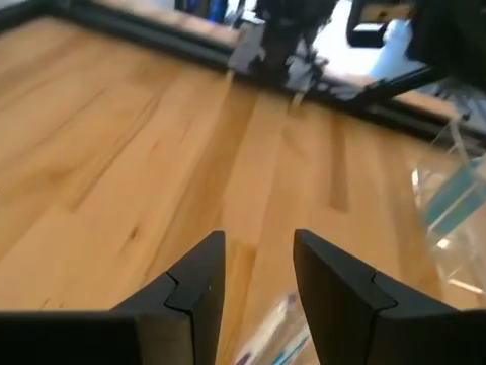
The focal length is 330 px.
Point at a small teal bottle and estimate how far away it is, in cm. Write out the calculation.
Pixel: (470, 186)
Endpoints: (457, 170), (484, 202)
Span in pixels = sqrt((484 - 457)**2 + (202 - 170)**2) = 42 px
Real span ~ 4.2 cm
Distance from the camera = focal length * real span / span in pixels = 330 * 4.2 / 42 = 33.0 cm
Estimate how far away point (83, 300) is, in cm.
22.4
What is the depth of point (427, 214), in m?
0.371
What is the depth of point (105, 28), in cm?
50.8
